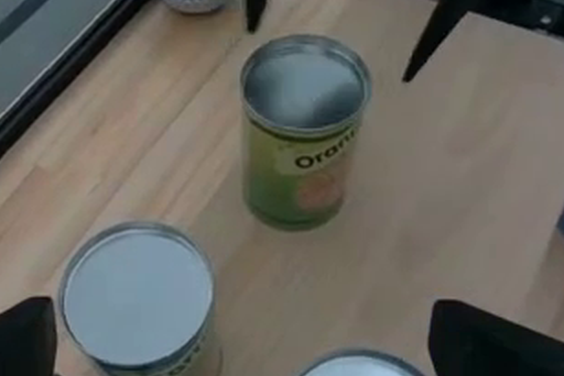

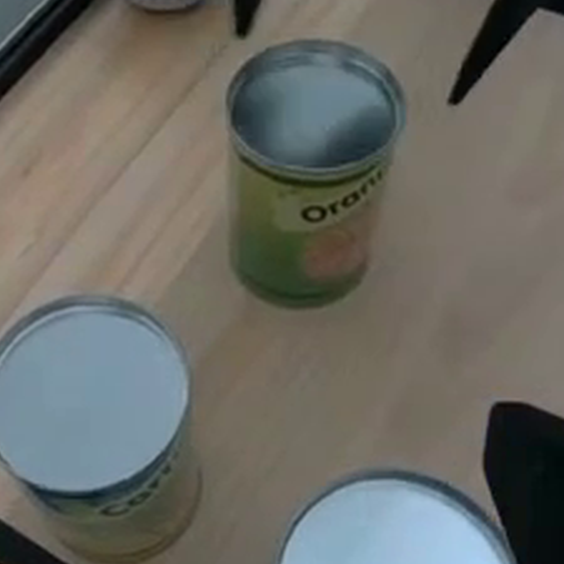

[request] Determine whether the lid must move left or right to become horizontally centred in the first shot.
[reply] right
